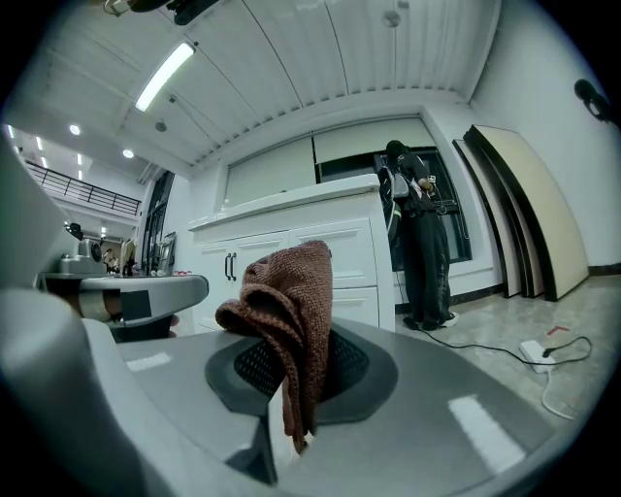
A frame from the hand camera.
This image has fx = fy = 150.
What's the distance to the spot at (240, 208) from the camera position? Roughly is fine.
About 61 cm

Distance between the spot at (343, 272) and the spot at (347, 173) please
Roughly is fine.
About 177 cm

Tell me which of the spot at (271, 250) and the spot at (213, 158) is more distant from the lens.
The spot at (213, 158)

